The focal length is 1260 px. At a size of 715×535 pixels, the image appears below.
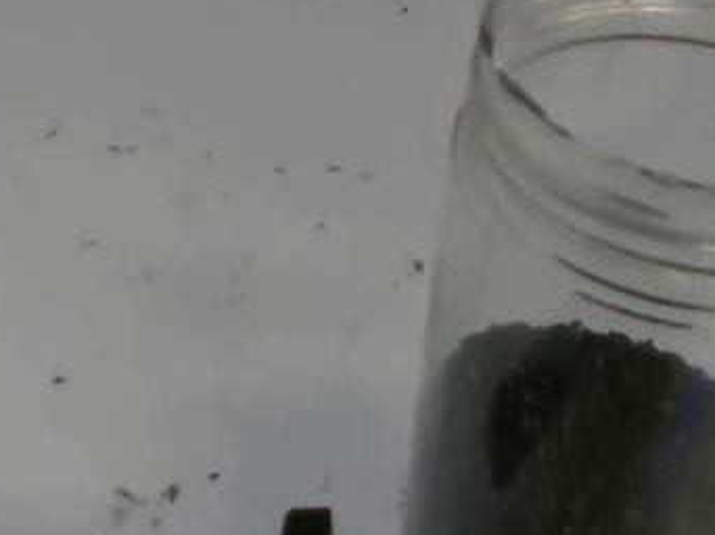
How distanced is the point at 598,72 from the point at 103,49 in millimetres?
331

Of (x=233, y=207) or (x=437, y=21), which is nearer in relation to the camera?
(x=233, y=207)

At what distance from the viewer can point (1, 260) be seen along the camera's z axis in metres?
0.395

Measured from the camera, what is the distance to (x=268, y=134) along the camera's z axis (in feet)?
1.477

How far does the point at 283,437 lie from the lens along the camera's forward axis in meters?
0.345

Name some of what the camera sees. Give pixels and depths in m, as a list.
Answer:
- jar (665, 347): 0.157 m

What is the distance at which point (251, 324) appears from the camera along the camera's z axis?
37.8 centimetres

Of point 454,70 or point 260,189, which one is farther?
point 454,70

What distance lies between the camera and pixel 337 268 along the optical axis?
0.398 meters

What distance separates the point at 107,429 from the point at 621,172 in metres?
0.230

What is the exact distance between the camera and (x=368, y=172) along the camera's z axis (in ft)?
1.431

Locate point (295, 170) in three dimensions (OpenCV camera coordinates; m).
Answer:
(-0.021, -0.033, 0.436)

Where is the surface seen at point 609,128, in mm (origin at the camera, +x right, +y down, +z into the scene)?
(38, -21, 192)

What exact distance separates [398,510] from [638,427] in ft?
0.555

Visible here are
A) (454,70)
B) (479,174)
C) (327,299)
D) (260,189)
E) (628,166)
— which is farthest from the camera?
(454,70)

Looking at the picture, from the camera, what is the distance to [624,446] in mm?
169

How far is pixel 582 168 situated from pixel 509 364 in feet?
0.114

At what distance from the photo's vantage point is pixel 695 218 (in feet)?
0.474
